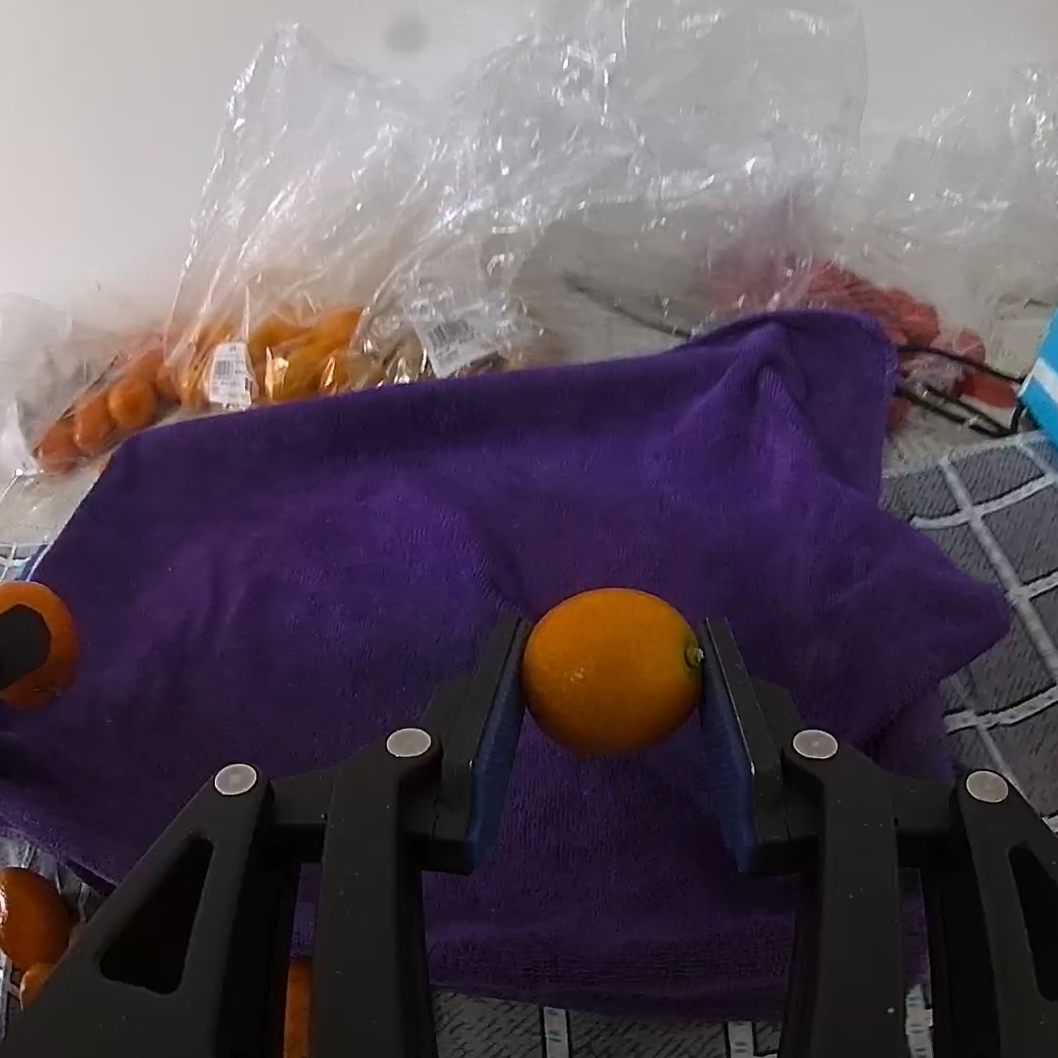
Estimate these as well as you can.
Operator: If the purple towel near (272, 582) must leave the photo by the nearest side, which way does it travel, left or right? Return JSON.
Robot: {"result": "left"}
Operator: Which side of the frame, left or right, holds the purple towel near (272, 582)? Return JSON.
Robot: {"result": "left"}
